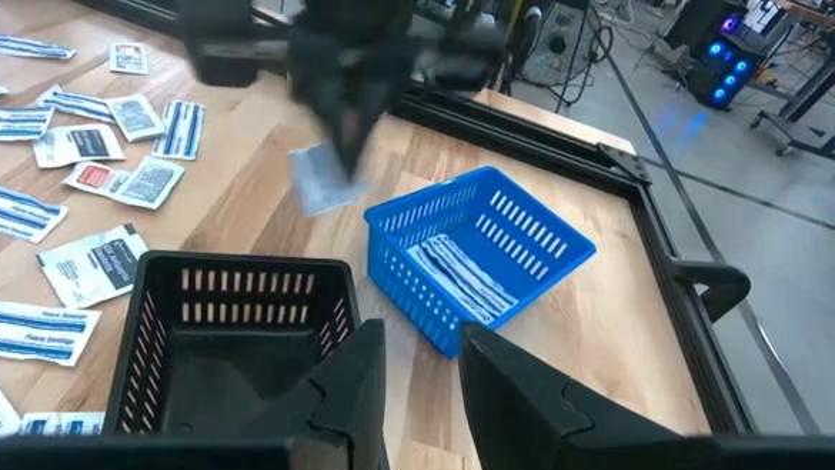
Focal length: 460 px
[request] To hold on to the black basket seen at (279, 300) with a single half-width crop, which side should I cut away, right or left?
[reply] right
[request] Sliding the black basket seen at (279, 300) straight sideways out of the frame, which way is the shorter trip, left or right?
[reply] left
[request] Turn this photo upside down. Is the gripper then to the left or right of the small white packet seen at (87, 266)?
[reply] left
